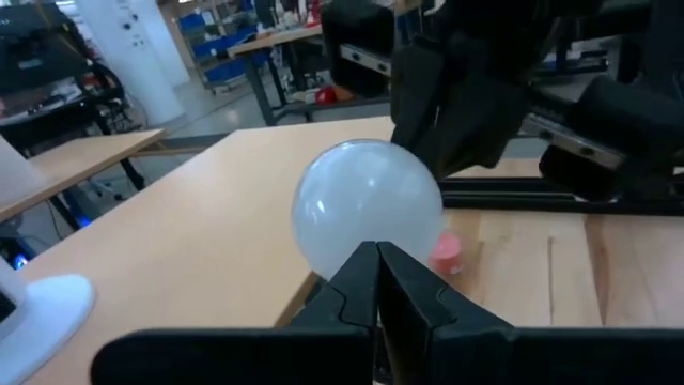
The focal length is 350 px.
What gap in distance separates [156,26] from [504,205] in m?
5.524

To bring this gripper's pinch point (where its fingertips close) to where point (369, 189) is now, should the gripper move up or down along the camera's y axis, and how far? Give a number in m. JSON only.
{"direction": "up", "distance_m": 0.022}

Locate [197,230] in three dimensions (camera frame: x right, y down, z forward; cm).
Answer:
(-30.9, 7.2, 72.1)

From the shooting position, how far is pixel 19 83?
5.986ft

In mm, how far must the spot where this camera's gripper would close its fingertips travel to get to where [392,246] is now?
10

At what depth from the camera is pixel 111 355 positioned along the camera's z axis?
3.4 centimetres

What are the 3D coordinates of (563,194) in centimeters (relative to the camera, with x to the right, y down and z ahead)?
(33.0, -0.3, 51.9)

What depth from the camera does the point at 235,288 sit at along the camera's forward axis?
21.02 inches

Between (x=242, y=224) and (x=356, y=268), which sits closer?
(x=356, y=268)

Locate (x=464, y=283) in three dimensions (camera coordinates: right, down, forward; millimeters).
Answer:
(152, 112, 440)

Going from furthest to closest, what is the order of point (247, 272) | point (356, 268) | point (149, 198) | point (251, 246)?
point (149, 198) → point (251, 246) → point (247, 272) → point (356, 268)

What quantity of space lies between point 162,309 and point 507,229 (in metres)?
0.534

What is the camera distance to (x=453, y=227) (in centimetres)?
54.0

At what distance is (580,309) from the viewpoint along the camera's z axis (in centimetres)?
37.2

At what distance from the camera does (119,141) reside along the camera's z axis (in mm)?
1419

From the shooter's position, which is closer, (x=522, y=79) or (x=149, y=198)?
(x=522, y=79)

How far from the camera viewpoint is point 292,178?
0.830 meters

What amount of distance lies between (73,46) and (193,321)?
6.981ft

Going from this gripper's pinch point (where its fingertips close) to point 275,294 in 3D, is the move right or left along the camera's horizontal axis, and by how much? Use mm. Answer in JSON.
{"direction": "left", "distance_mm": 112}

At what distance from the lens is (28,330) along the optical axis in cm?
53.8

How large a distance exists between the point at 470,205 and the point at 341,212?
0.476 m

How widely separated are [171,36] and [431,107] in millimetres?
5903

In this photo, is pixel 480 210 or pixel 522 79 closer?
pixel 522 79

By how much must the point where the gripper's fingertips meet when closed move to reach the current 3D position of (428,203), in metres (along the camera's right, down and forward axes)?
(0.025, -0.016, 0.039)

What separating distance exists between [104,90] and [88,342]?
1.968 m

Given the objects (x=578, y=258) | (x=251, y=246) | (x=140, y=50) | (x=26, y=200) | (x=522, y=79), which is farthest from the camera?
(x=140, y=50)

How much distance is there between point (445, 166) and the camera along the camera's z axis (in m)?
0.177
